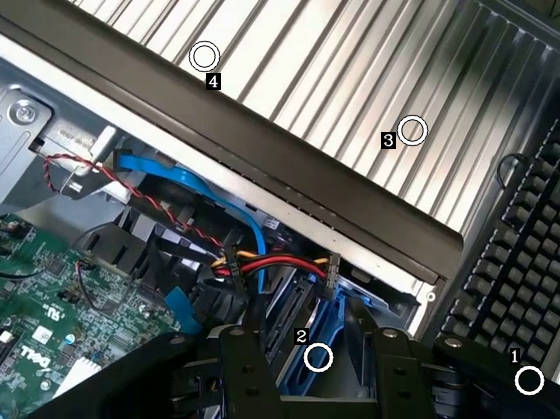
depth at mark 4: 37 cm.
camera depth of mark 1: 8 cm.
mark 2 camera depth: 22 cm.
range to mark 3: 39 cm.
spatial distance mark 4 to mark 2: 32 cm.
